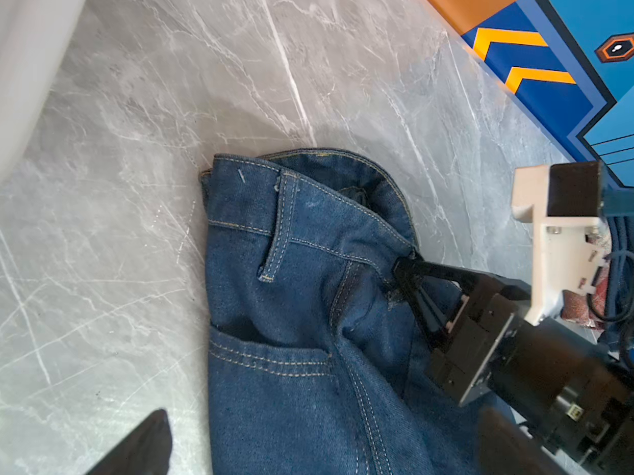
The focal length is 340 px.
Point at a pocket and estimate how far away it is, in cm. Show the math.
Pixel: (286, 442)
Endpoints: (211, 437), (358, 432)
Span in the image = √((358 − 211)² + (437 − 432)²) = 147 px
Real span ≈ 9.3 cm
Distance = focal length × real span / span in the image = 340 × 9.3 / 147 = 21.5 cm
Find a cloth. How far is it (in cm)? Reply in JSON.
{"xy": [344, 446], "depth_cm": 21.7}
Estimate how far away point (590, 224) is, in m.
0.188
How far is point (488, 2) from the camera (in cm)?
40.6
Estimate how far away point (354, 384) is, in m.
0.230
